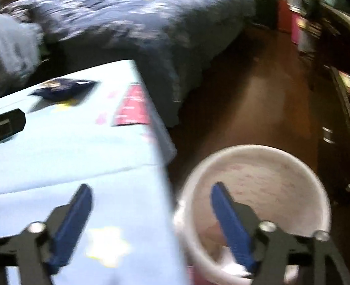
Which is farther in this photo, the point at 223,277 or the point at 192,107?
the point at 192,107

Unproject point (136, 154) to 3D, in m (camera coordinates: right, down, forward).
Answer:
(-0.042, 0.013, 0.223)

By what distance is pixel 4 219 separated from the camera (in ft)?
0.520

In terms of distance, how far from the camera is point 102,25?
604 mm

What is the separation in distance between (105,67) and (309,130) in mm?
1020

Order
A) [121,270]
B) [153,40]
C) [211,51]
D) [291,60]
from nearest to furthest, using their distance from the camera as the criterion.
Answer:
1. [121,270]
2. [153,40]
3. [211,51]
4. [291,60]

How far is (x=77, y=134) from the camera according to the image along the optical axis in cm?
25.5

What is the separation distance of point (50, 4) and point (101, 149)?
0.959 metres

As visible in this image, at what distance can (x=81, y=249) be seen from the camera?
14.7cm

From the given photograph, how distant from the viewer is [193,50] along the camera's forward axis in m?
0.822

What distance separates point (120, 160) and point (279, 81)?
55.58 inches

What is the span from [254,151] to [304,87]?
1258 mm

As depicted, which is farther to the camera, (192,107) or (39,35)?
(192,107)

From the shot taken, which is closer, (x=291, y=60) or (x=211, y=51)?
(x=211, y=51)

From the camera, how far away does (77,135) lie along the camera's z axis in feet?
0.832

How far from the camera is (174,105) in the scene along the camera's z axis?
73.9 centimetres

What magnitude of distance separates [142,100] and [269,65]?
5.026ft

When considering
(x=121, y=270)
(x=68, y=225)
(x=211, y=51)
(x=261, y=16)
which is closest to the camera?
(x=68, y=225)

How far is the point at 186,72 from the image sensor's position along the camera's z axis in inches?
32.95

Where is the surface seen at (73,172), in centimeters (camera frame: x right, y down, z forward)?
(-11.3, 3.5, 20.8)

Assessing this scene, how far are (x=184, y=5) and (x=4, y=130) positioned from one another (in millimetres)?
765

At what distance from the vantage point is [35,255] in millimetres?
49

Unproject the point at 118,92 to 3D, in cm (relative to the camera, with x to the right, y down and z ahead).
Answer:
(-9.3, -8.2, 32.3)
